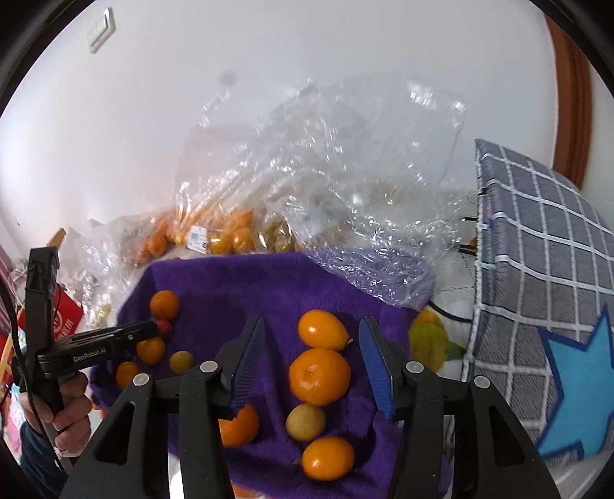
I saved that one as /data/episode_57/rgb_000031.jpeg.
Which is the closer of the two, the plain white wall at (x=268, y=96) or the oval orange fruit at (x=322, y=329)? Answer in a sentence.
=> Between the plain white wall at (x=268, y=96) and the oval orange fruit at (x=322, y=329), the lens is nearest to the oval orange fruit.
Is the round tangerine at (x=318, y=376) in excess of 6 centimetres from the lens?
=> yep
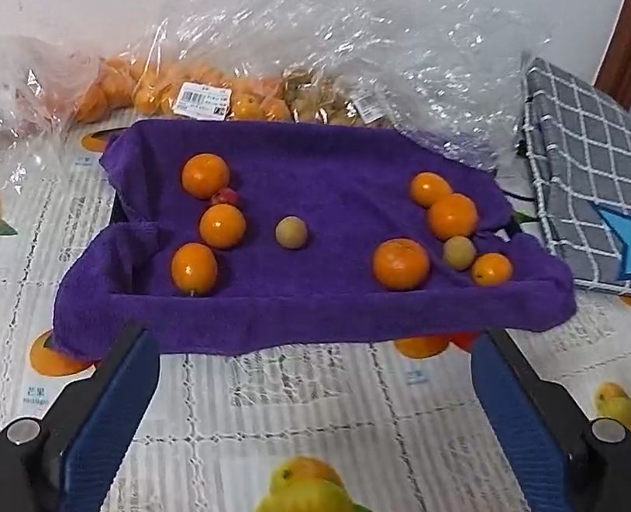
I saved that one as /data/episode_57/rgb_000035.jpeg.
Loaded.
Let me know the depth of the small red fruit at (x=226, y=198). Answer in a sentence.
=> From the look of it, the small red fruit at (x=226, y=198) is 37.6 centimetres from the camera.
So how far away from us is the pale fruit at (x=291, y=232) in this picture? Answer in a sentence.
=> Seen from the camera, the pale fruit at (x=291, y=232) lies at a depth of 36.1 centimetres.
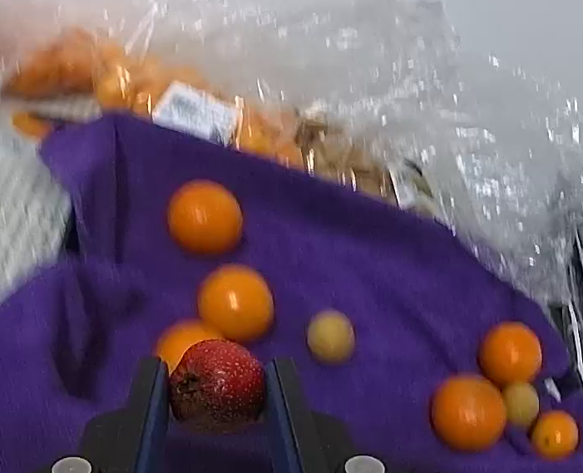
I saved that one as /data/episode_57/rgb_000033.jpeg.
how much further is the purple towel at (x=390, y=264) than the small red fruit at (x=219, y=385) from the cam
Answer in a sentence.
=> The difference in camera distance, the purple towel at (x=390, y=264) minus the small red fruit at (x=219, y=385), is 24.8 centimetres.
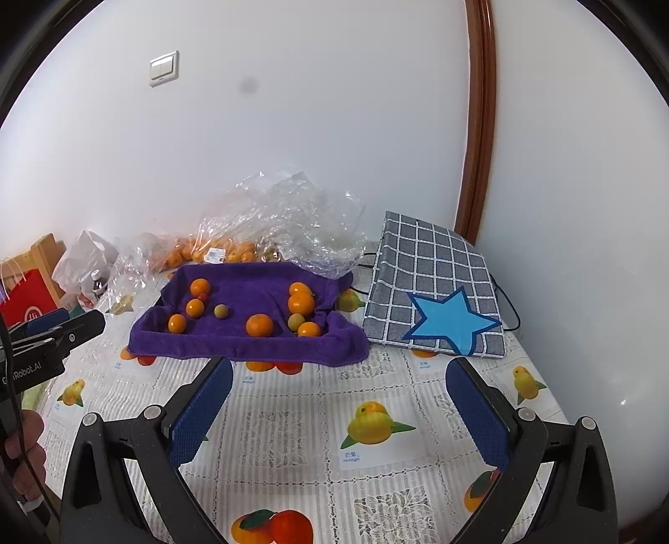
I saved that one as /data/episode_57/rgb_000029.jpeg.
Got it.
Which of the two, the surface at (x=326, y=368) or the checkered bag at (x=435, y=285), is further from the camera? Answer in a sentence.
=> Between the surface at (x=326, y=368) and the checkered bag at (x=435, y=285), the greater distance from the camera belongs to the checkered bag at (x=435, y=285).
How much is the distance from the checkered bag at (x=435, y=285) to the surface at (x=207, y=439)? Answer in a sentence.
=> distance from the checkered bag at (x=435, y=285) to the surface at (x=207, y=439) is roughly 44.3 centimetres
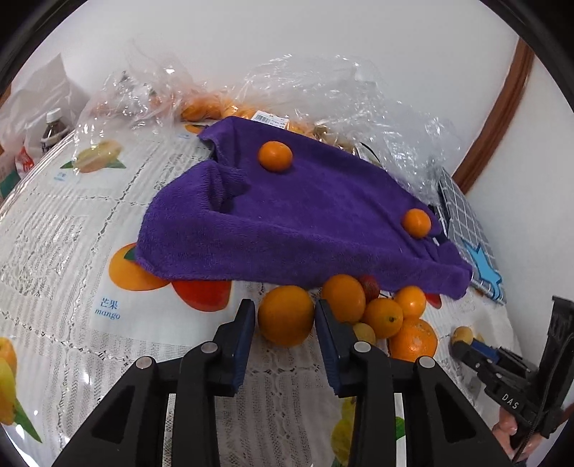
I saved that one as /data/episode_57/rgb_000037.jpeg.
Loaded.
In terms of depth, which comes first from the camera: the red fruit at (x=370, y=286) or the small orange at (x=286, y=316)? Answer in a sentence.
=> In this photo, of the red fruit at (x=370, y=286) and the small orange at (x=286, y=316), the one closer to the camera is the small orange.
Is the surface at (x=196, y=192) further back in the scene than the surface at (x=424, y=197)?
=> nope
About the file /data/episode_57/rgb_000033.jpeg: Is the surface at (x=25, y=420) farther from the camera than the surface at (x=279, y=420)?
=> yep
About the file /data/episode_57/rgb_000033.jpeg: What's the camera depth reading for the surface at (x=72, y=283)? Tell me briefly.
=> The depth at the surface at (x=72, y=283) is 17.6 centimetres.
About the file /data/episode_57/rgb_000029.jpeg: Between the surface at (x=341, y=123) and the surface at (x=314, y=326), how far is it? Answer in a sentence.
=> The Euclidean distance from the surface at (x=314, y=326) to the surface at (x=341, y=123) measures 47.0 centimetres.
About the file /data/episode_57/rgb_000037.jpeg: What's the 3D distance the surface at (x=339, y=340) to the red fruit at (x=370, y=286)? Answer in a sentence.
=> The surface at (x=339, y=340) and the red fruit at (x=370, y=286) are 8.8 centimetres apart.
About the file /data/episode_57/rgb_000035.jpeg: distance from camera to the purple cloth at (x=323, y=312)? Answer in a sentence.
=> From the lens, the purple cloth at (x=323, y=312) is about 30.1 centimetres away.
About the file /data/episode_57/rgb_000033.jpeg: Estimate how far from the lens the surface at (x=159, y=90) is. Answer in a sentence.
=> The surface at (x=159, y=90) lies at roughly 36.1 centimetres from the camera.
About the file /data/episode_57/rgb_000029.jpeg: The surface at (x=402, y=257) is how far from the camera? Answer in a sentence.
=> The camera sees the surface at (x=402, y=257) at a depth of 49.7 centimetres.
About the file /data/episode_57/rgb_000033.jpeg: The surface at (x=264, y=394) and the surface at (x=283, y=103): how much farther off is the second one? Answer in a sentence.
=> The depth offset of the surface at (x=283, y=103) relative to the surface at (x=264, y=394) is 29.1 centimetres.
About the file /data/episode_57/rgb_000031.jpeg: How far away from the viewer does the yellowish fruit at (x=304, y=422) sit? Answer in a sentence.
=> The yellowish fruit at (x=304, y=422) lies at roughly 13.1 centimetres from the camera.
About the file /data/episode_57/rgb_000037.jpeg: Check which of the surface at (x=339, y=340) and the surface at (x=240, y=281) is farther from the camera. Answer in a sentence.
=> Depth comparison of the surface at (x=339, y=340) and the surface at (x=240, y=281): the farther is the surface at (x=240, y=281).
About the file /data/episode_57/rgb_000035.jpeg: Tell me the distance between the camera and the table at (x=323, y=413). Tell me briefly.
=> The table at (x=323, y=413) sits 28.6 centimetres from the camera.
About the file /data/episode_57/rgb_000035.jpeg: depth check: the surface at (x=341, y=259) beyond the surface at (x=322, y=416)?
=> yep
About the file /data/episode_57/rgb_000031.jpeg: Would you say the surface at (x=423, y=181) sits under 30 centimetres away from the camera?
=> yep
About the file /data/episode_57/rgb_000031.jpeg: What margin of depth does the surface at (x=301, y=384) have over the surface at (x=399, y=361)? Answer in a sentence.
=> The surface at (x=301, y=384) sits deeper in the scene than the surface at (x=399, y=361), by 6.7 centimetres.
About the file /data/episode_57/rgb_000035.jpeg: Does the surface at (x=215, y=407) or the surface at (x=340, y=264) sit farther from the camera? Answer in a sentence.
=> Of the surface at (x=215, y=407) and the surface at (x=340, y=264), the one sitting further away is the surface at (x=340, y=264).
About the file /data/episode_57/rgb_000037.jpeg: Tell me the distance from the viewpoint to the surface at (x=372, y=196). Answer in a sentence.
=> From where the picture was taken, the surface at (x=372, y=196) is about 31.0 centimetres away.
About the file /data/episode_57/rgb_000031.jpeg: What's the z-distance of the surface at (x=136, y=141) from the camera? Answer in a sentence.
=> The surface at (x=136, y=141) has a depth from the camera of 33.4 centimetres.
